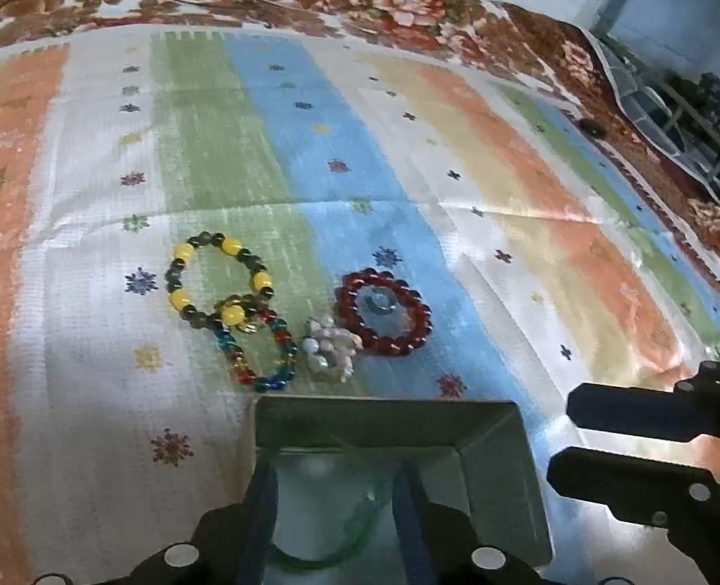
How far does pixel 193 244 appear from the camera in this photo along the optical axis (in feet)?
1.000

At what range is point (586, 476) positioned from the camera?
113 mm

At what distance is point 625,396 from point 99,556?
243 millimetres

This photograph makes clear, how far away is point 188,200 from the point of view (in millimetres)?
333

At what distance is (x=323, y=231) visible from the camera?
0.360m

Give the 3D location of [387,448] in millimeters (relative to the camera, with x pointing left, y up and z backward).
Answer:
(-16, -90, -246)

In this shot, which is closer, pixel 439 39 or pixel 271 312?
pixel 271 312

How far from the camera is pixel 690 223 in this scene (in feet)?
2.560

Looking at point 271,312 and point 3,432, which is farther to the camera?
point 271,312

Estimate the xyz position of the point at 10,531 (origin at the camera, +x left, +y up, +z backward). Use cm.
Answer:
(17.5, -11.1, -14.5)

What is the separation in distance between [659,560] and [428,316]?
303mm

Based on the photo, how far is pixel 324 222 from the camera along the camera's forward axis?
0.366 meters

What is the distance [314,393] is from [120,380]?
119mm

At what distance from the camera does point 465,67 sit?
0.807 meters

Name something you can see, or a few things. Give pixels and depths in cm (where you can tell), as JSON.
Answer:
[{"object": "dark open box", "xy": [501, 468], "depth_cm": 22.2}, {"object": "yellow-and-dark bracelet", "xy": [219, 280]}, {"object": "red bead bracelet", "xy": [385, 313]}, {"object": "multicolour bracelet", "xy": [262, 353]}, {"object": "green bead bracelet", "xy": [320, 559]}, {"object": "striped cloth", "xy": [38, 324], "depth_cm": 22.5}]

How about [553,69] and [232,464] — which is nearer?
[232,464]

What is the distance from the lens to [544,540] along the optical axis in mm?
178

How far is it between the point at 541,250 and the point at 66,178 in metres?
0.471
